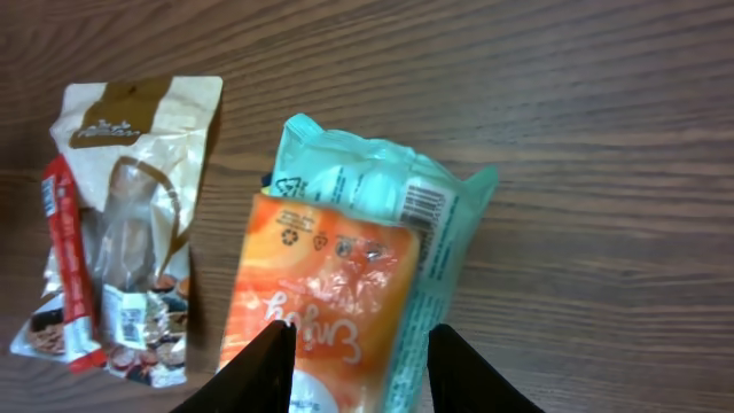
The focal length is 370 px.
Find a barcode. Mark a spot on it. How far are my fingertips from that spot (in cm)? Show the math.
Where the fingertips would meet: at (363, 341), depth ~ 9.5 cm
Barcode: at (424, 204), depth ~ 12.3 cm
Forward = object depth - fingertip depth = 12.3 - 9.5 = 2.8 cm
Right of the fingertips ~ 2.0 cm
Down from the fingertips ~ -3.5 cm
Straight-line distance = sqrt(forward**2 + right**2 + down**2) = sqrt(2.8**2 + 2.0**2 + (-3.5)**2) = 4.9 cm
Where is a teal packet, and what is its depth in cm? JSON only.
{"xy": [379, 181], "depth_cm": 12.5}
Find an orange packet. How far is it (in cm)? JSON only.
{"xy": [327, 270], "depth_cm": 10.5}
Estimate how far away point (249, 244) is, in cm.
11.0
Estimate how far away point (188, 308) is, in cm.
28.0
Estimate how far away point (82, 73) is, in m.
0.309
